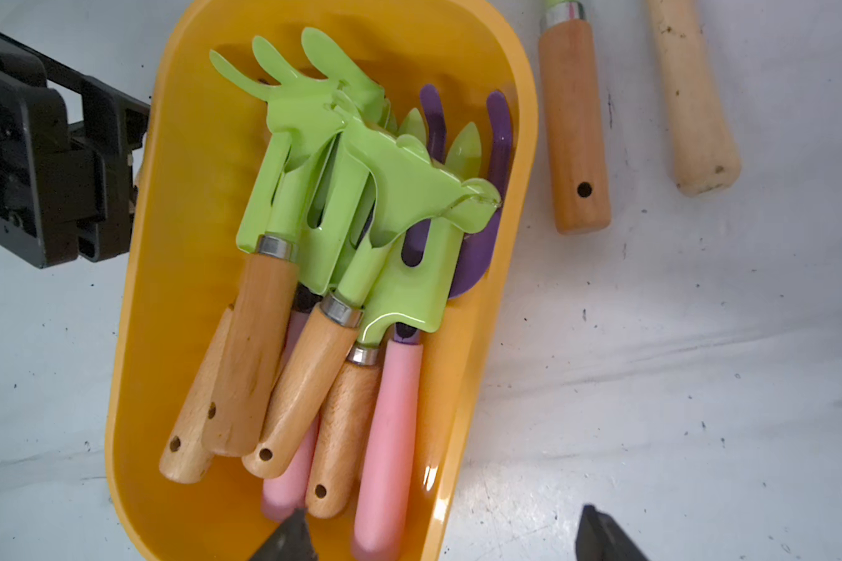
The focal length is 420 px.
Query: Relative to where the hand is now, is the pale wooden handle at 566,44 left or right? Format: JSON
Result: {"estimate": "right"}
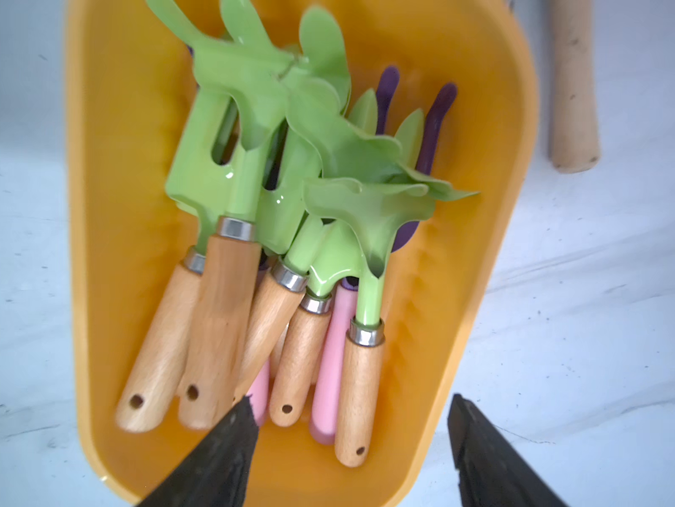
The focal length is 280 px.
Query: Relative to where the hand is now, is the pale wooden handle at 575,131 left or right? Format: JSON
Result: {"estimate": "right"}
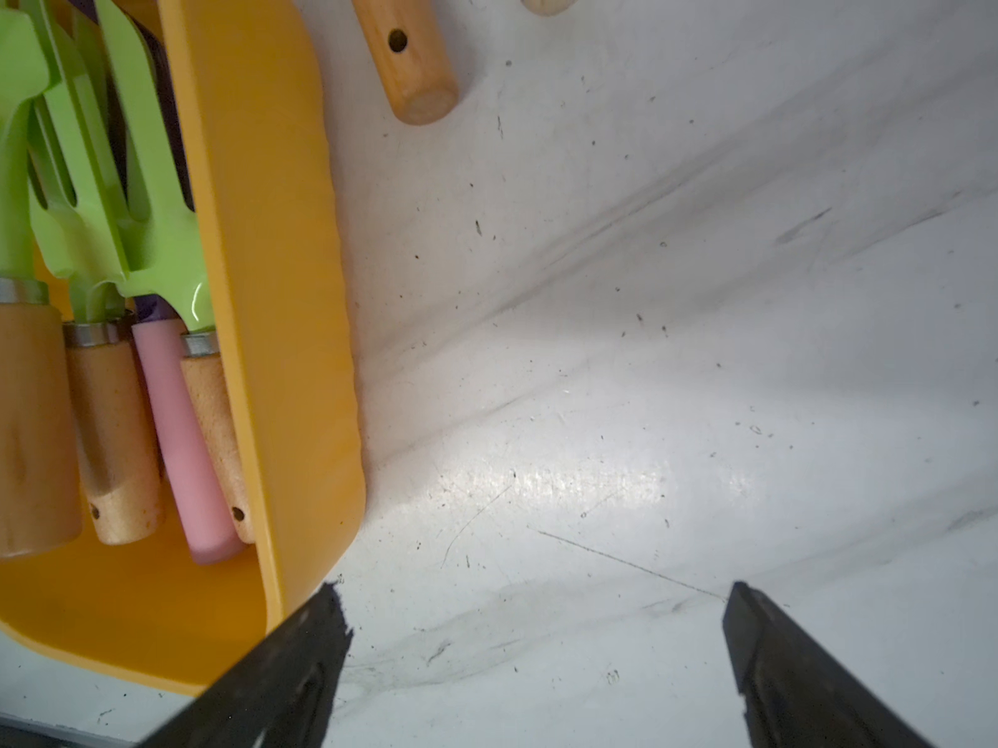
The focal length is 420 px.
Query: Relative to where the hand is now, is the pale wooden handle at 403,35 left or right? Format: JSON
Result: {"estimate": "left"}
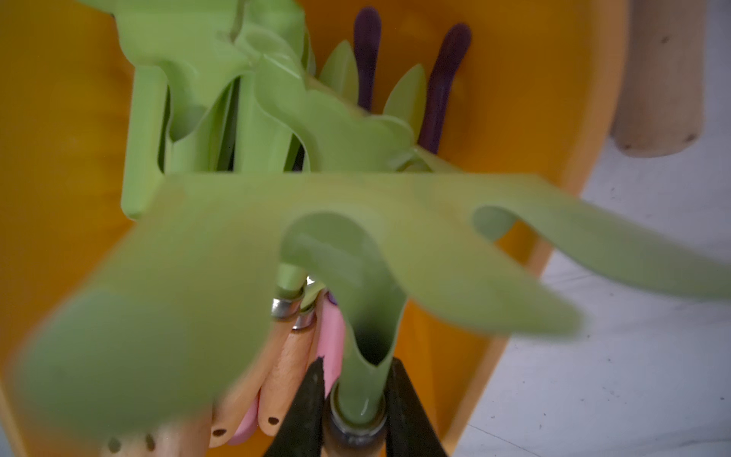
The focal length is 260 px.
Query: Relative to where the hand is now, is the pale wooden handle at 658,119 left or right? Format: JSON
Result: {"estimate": "right"}
